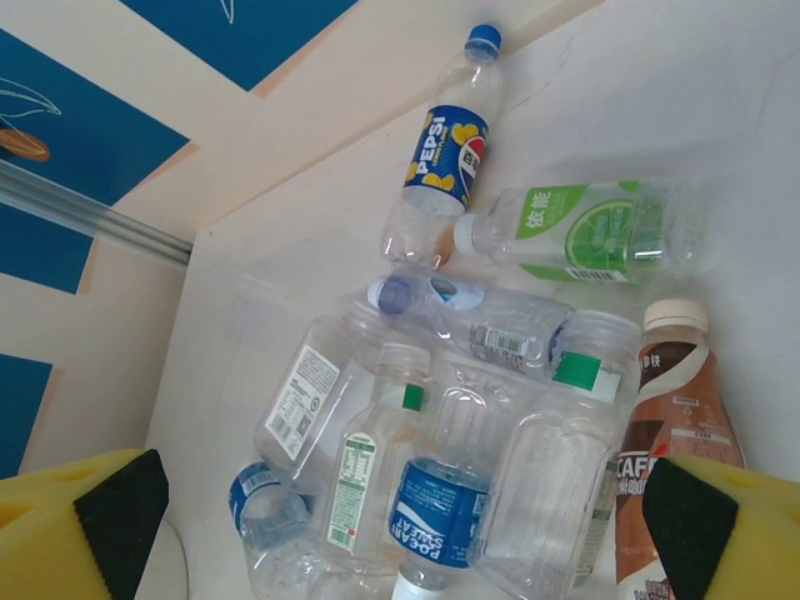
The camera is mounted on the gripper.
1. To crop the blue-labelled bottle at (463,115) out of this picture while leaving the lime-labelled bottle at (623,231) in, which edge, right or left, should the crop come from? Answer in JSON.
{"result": "left"}
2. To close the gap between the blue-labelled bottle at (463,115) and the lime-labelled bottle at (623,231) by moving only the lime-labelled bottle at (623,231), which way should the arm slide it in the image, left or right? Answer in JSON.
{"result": "left"}
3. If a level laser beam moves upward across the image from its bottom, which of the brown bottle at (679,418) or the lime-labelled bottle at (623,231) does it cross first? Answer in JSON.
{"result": "the brown bottle"}
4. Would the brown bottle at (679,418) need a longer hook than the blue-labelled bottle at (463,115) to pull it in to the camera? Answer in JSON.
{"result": "no"}
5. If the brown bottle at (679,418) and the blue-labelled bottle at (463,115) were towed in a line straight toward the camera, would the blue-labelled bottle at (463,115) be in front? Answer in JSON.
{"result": "no"}
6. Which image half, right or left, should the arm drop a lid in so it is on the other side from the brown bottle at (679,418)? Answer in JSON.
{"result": "left"}
